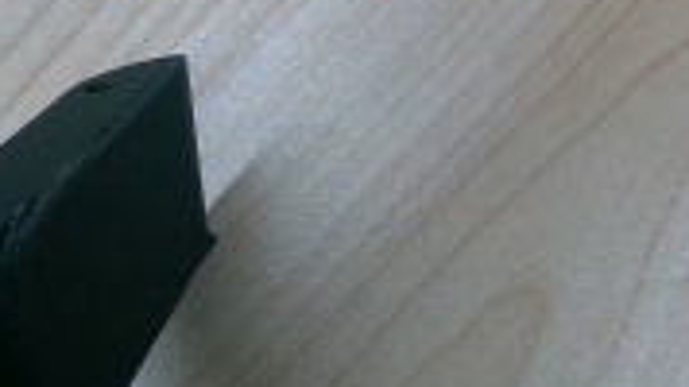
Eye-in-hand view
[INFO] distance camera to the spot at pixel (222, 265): 10 cm
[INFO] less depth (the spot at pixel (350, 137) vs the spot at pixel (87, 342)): the spot at pixel (87, 342)
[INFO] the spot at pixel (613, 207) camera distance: 10 cm
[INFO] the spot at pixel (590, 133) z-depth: 10 cm
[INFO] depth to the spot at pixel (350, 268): 10 cm
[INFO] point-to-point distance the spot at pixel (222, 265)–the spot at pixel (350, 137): 2 cm
